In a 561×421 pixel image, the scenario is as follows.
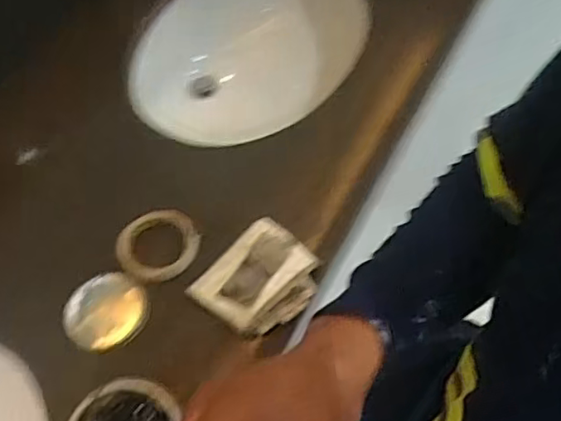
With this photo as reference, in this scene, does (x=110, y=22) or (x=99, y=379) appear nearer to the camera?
(x=99, y=379)

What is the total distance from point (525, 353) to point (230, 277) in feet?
1.23

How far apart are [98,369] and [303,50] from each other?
29.44 inches

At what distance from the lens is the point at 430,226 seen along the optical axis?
44.4 cm

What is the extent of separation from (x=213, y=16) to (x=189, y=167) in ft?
1.21

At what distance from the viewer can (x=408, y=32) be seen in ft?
5.26

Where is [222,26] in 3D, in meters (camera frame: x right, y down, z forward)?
(-0.107, -0.338, 1.084)

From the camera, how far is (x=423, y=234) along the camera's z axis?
0.44 m

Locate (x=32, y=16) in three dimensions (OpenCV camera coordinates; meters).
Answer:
(-0.420, -0.328, 0.990)

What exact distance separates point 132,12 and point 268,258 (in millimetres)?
593

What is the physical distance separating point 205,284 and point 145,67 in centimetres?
52.7

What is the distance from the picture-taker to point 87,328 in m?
0.70

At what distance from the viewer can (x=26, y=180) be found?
0.77 metres

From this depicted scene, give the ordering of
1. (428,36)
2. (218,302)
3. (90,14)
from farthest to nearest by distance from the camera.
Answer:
1. (428,36)
2. (90,14)
3. (218,302)

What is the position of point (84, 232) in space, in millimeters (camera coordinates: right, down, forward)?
(-278, 31, 827)

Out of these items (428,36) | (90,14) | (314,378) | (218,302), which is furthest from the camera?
(428,36)

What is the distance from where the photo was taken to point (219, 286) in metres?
0.70

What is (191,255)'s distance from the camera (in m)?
0.73

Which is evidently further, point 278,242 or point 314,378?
point 278,242

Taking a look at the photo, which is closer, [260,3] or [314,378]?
[314,378]

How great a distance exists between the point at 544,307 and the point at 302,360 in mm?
184

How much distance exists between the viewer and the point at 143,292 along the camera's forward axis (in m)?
0.71

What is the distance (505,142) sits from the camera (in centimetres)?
40.8
